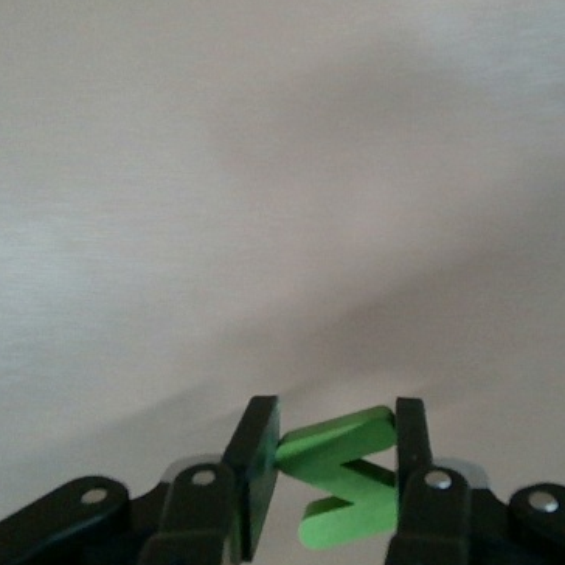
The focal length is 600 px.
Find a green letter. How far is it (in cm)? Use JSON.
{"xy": [345, 466], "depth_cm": 14.6}
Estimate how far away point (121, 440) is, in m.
0.194
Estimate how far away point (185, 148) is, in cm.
19.0
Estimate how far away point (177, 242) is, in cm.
19.2
